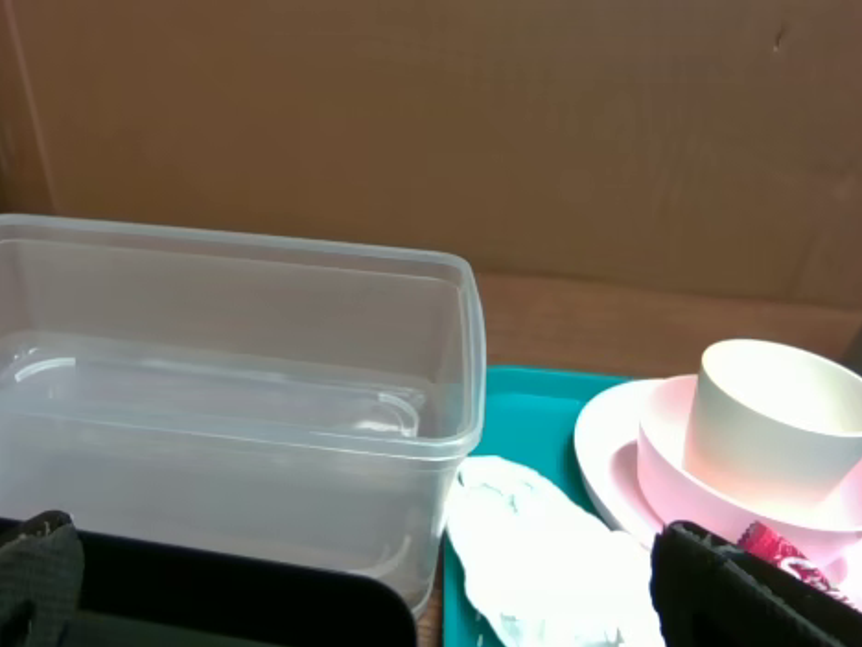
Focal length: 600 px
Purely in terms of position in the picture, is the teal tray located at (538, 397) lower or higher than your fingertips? higher
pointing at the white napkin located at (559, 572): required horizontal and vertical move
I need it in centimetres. right: 8.4 / down: 13.9
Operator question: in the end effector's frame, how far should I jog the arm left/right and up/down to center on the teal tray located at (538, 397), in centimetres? right: 11.8 / down: 15.3
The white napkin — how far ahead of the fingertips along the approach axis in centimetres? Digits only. 12.0
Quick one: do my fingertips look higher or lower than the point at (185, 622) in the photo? higher
